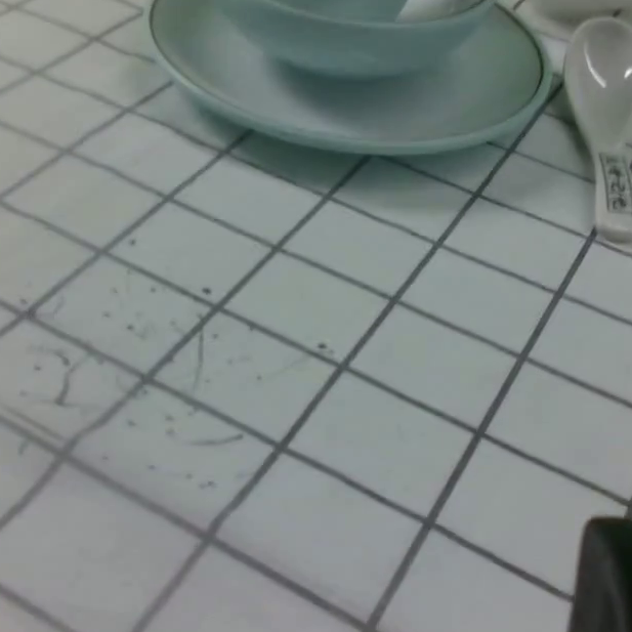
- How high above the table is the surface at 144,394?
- ~0.0 cm
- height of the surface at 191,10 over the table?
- ~1.7 cm
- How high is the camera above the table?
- ~21.1 cm
